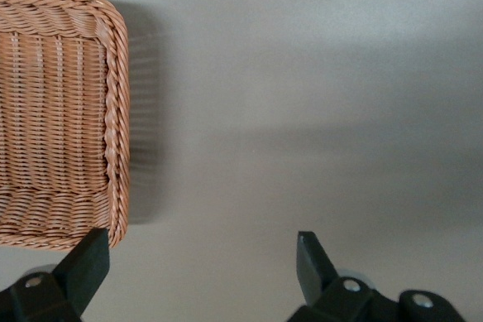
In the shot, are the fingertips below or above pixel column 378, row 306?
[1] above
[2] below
[1]
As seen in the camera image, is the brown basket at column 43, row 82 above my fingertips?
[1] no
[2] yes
[2]
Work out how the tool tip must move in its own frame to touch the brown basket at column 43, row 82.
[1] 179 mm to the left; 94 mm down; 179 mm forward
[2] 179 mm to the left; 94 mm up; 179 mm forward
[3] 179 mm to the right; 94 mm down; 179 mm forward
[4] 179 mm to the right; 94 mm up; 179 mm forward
[2]
